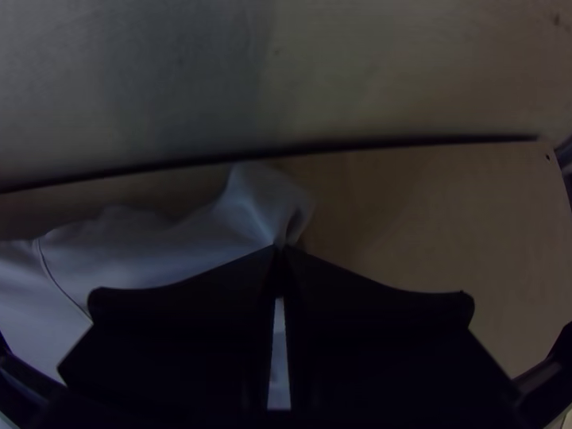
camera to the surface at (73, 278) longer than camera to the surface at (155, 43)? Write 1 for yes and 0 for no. 1
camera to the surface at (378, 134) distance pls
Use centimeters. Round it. 20 centimetres
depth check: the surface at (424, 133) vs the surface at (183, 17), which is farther the surface at (424, 133)
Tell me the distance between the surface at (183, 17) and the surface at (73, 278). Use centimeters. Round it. 16 centimetres
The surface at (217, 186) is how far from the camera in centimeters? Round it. 20 centimetres
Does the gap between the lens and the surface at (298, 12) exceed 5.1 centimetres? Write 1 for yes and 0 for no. 1
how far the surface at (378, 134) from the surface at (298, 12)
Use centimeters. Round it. 13 centimetres
